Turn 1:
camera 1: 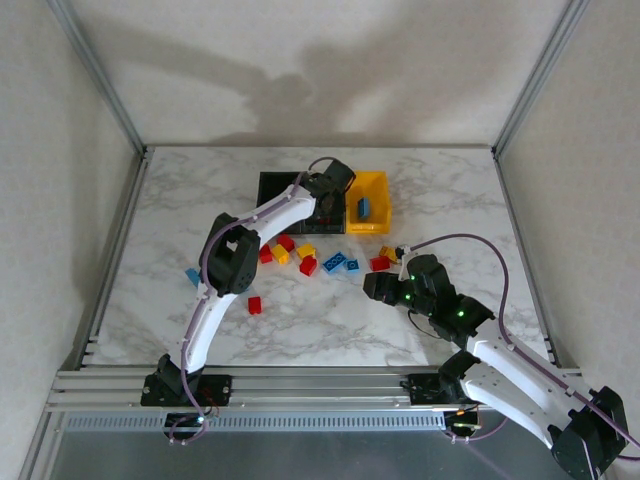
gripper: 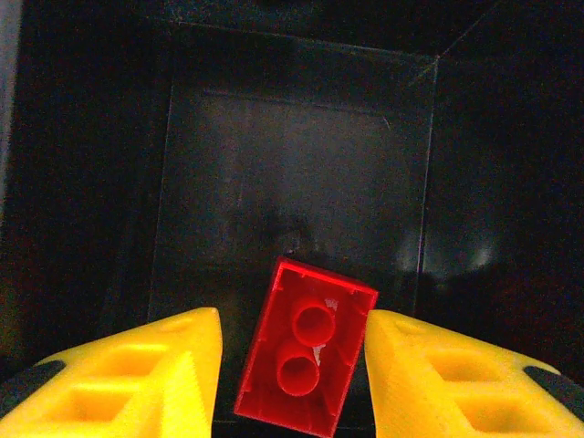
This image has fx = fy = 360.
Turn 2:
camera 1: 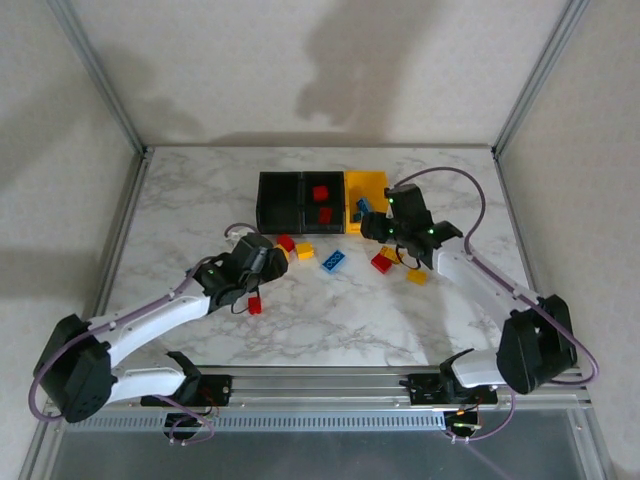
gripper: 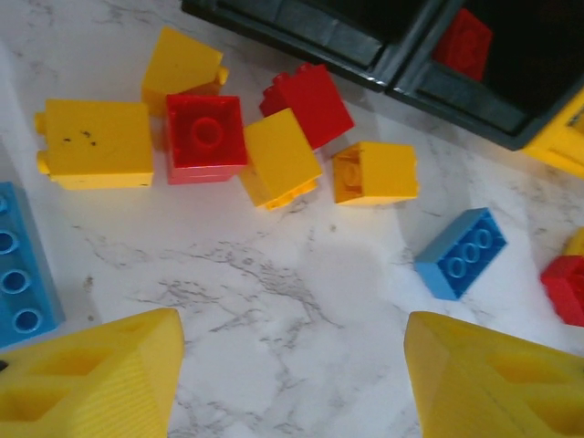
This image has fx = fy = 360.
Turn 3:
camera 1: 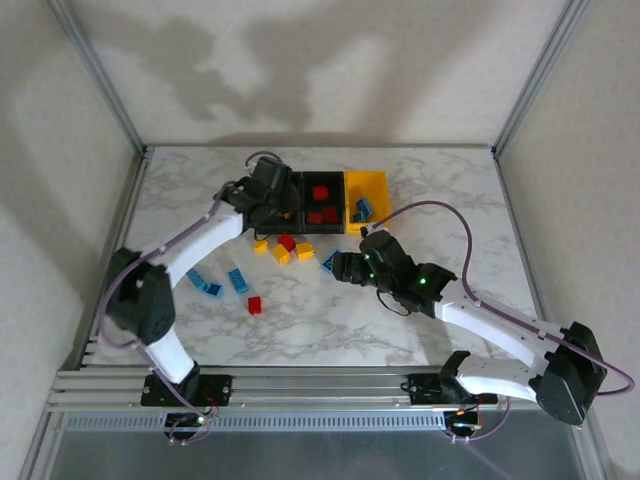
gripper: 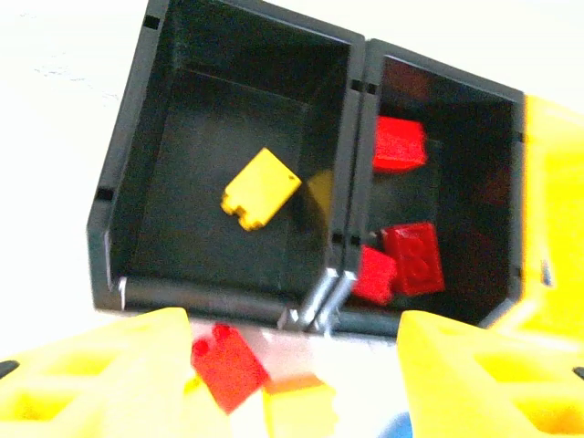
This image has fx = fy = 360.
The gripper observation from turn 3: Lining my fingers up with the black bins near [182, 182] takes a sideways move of 0.077 m to the left.
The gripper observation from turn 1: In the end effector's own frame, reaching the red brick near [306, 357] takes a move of 0.004 m to the right, 0.018 m down and 0.005 m forward.
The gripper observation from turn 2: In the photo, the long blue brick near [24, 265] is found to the left of the gripper.
